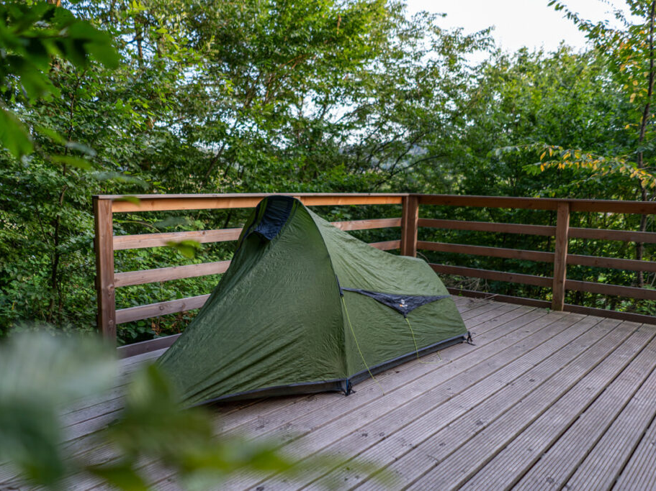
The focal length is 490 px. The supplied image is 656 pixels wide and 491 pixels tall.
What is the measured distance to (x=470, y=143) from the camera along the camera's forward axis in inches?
289

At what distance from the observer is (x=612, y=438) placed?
205 centimetres

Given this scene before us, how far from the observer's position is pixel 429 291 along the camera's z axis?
314 centimetres

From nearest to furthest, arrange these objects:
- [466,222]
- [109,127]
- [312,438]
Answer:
1. [312,438]
2. [109,127]
3. [466,222]

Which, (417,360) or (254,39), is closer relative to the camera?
(417,360)

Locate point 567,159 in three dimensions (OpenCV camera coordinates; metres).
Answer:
(2.68, -0.97, 5.53)

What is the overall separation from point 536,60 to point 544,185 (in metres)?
6.67

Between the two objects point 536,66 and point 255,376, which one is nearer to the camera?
point 255,376

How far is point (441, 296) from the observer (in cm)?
320

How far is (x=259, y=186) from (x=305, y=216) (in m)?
3.64

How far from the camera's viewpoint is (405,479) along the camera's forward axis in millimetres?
1719

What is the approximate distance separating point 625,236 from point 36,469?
443cm

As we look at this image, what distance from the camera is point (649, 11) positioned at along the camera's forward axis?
15.0ft

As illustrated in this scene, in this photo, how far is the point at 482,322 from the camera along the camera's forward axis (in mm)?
3800

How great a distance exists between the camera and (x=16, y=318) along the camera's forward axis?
3416mm

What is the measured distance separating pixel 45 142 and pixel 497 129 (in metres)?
5.80

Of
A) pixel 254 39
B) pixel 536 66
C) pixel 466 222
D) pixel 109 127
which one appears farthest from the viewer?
pixel 536 66

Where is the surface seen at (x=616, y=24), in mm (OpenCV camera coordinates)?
(2839, -2188, 4877)

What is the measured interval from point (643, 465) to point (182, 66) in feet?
18.1

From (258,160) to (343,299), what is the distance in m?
4.21

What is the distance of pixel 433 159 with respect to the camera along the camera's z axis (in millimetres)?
8017

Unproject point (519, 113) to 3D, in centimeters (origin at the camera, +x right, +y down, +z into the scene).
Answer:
(272, -189, 700)

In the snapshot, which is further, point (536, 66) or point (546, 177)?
point (536, 66)
